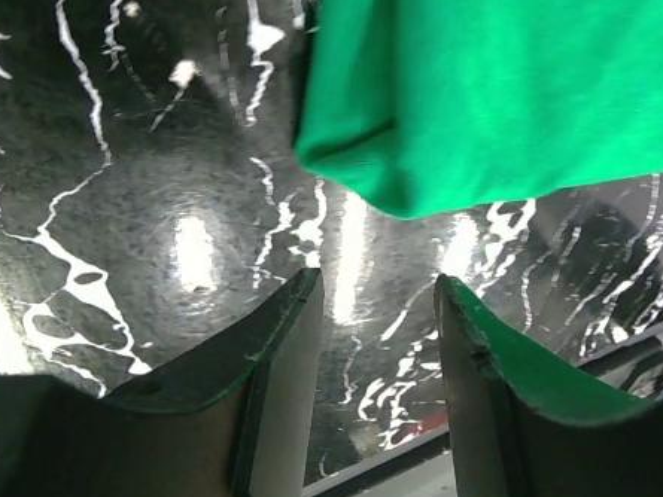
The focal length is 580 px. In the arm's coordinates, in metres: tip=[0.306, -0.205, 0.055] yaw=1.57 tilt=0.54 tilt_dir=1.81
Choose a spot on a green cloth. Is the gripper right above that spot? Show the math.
Green cloth: at (549, 21)
Going straight down, the gripper lands at: (305, 188)
Offset right in the picture ≈ 0.068 m
Offset up in the picture ≈ 0.047 m
Picture right, in the arm's axes = (cos(yaw), sin(yaw)) = (cos(1.57), sin(1.57)) = (0.001, 1.000)
Picture up, in the arm's axes = (-sin(yaw), cos(yaw)) = (-1.000, 0.001)
Move = offset right × picture right + offset up × picture up = 0.068 × (0.001, 1.000) + 0.047 × (-1.000, 0.001) = (-0.047, 0.068) m
Target = tip + move = (0.306, -0.205) + (-0.047, 0.068) = (0.259, -0.137) m
Distance to move = √((-0.047)² + 0.068²) = 0.083 m
Lined up (within 0.02 m)? 0.083 ≥ 0.02, so no
